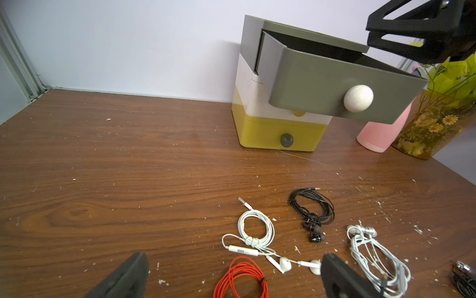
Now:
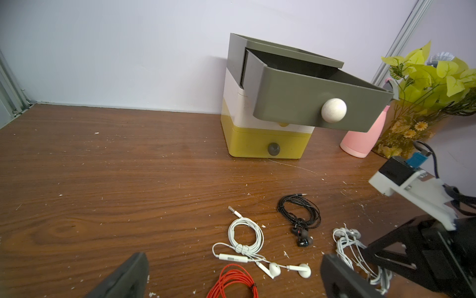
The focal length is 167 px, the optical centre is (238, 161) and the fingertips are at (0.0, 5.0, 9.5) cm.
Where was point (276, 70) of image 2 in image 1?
[297, 52]
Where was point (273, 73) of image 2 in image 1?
[293, 55]
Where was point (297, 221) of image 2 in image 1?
[309, 216]
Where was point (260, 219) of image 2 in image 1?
[270, 212]
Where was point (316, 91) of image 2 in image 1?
[339, 76]
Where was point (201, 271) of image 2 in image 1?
[210, 261]
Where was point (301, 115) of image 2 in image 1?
[322, 104]
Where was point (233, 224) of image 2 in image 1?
[243, 215]
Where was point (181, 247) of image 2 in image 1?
[190, 237]
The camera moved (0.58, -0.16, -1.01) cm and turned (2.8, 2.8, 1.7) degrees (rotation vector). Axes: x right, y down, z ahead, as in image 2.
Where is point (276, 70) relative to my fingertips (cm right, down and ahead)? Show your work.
Same point in image 1: (297, 52)
Lens distortion: small
Corrected for the turn = (297, 52) rotated by (-2.8, -2.8, -1.7) degrees = (283, 63)
Disparity in x = 283 - 276 = 7 px, too small to triangulate
Depth by eye ≈ 19.5 cm
Right of the camera ≈ 4.5 cm
Down from the camera ≈ -9.9 cm
Offset = (right, down, depth) - fingertips = (4.5, -9.9, 19.5) - (0.0, 5.0, 9.5) = (4.5, -14.9, 10.0) cm
Is that point where the fingertips would close? no
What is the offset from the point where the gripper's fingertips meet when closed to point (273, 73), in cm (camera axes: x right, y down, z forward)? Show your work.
Same point in image 1: (293, 55)
Lens distortion: small
Corrected for the turn = (293, 55) rotated by (-2.8, -2.8, -1.7) degrees = (280, 66)
Disparity in x = 280 - 273 = 7 px, too small to triangulate
Depth by eye ≈ 19.7 cm
Right of the camera ≈ 4.1 cm
Down from the camera ≈ -9.7 cm
Offset = (right, down, depth) - fingertips = (4.1, -9.7, 19.7) - (0.0, 5.0, 9.5) = (4.1, -14.7, 10.2) cm
Is that point where the fingertips would close? no
